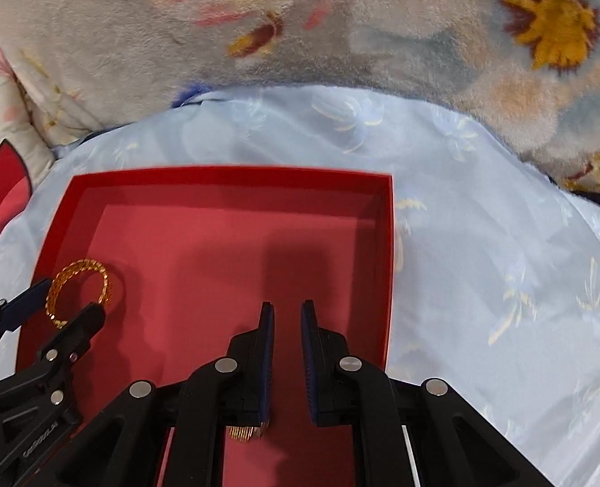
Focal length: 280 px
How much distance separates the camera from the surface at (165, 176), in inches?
6.4 in
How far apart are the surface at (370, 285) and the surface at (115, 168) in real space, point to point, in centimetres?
26.5 cm
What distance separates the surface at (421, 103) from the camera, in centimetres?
16.4 cm
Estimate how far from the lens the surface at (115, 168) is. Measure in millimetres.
236 mm
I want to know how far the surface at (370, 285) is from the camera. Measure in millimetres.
161 mm
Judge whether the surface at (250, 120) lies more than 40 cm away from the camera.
No
